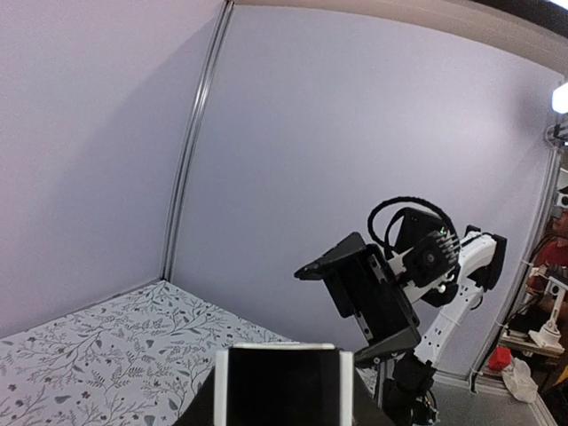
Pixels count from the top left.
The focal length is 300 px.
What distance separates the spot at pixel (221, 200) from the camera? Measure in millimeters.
about 890 mm
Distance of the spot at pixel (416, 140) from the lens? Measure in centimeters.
about 70.4 cm
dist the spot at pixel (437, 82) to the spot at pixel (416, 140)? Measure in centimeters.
about 17.0 cm
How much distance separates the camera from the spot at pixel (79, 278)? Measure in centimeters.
about 61.5 cm
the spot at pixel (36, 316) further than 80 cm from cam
no
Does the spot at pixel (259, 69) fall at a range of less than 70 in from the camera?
yes
